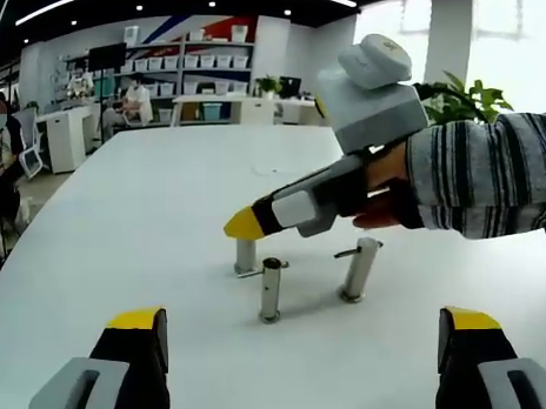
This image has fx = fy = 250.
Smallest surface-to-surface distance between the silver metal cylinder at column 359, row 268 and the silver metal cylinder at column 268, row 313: 6.4 cm
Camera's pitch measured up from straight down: 63 degrees
